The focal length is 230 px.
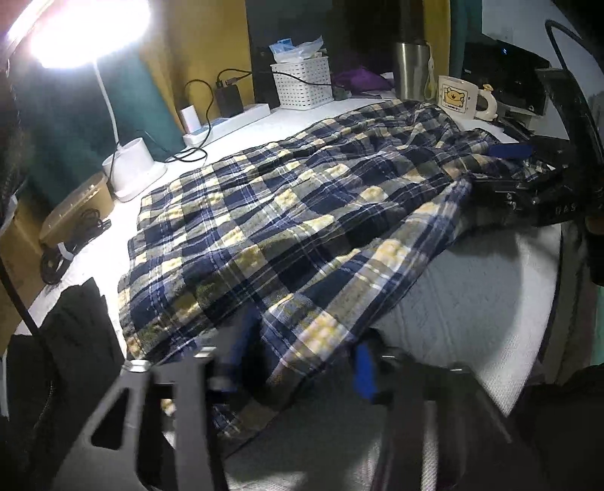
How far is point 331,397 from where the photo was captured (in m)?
0.107

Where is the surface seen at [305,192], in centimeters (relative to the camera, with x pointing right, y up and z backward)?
(0.4, 4.2, -16.1)

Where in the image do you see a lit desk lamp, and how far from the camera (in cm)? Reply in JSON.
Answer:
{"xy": [132, 166], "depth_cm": 30.5}

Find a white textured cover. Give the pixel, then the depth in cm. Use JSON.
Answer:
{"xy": [472, 295], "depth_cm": 12.9}

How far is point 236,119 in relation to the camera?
1.296 feet

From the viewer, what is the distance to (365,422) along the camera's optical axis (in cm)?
9.4

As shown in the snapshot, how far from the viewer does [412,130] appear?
0.853ft

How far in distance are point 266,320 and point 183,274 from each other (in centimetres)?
5.9

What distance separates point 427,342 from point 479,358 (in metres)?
0.041

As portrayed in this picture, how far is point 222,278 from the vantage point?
0.123 metres

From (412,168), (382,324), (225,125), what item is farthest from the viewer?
(225,125)

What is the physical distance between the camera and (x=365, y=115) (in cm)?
30.4

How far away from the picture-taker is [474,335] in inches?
4.36

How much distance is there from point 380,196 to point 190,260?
13.1cm

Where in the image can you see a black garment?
(72, 340)

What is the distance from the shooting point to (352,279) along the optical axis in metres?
0.103

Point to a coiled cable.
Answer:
(72,242)

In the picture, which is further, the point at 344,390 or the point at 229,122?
the point at 229,122

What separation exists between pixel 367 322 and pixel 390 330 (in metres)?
0.045

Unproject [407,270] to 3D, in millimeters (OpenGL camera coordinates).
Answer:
(52, -9, -104)

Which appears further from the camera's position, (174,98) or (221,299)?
(174,98)
